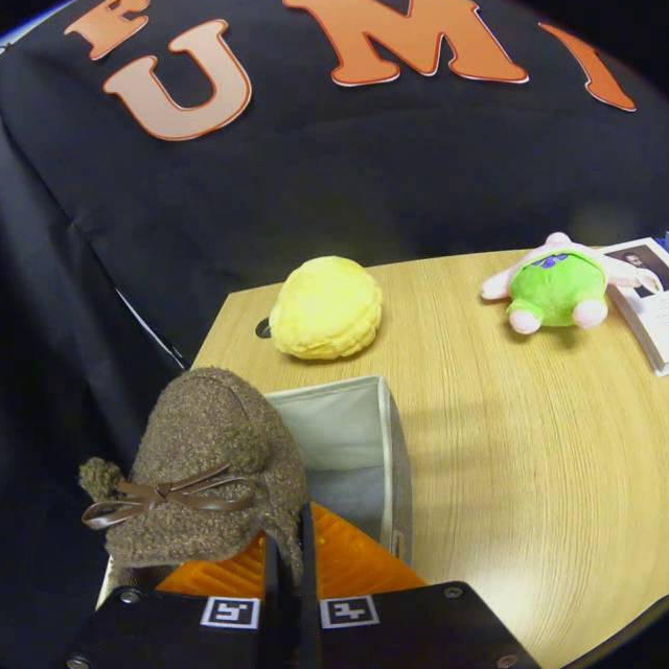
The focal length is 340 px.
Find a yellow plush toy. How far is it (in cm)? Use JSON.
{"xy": [326, 310], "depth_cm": 40.6}
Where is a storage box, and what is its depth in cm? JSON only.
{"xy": [340, 415], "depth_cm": 24.5}
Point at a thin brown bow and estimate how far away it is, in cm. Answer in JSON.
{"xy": [182, 490], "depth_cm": 12.1}
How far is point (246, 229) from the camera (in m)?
0.655
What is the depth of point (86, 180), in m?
0.584
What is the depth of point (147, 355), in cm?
85.9
